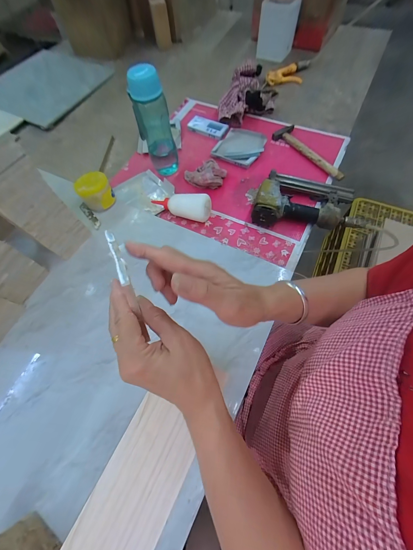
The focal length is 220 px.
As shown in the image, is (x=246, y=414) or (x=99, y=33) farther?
(x=99, y=33)

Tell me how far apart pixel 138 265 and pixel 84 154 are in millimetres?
469

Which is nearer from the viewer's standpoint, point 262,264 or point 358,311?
point 358,311

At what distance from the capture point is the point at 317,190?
22.10 inches

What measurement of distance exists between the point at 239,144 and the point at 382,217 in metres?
0.776

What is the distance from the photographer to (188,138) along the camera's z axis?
0.729 meters

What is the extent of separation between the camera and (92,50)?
98.6 cm

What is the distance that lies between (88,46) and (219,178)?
3.220ft

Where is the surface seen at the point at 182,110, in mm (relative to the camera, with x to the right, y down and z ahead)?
(-86, -598, 813)

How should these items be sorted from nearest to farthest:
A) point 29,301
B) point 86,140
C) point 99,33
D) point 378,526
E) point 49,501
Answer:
point 378,526, point 49,501, point 29,301, point 86,140, point 99,33

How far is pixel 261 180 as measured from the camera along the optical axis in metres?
0.626

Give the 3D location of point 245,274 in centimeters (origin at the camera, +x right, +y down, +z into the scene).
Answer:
(8.6, -0.2, 49.1)

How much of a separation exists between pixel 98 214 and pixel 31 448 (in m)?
0.490

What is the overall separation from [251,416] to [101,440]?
0.273 metres

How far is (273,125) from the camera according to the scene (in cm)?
75.3

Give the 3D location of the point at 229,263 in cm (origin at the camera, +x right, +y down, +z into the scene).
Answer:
(5.2, -2.6, 49.8)

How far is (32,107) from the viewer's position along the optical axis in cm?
81.9

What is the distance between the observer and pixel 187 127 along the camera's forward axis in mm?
723

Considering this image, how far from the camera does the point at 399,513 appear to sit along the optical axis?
0.132 meters

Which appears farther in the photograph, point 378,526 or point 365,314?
point 365,314

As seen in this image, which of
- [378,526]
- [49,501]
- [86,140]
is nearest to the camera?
[378,526]

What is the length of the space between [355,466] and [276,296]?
14.9 centimetres

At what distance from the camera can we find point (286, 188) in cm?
57.1
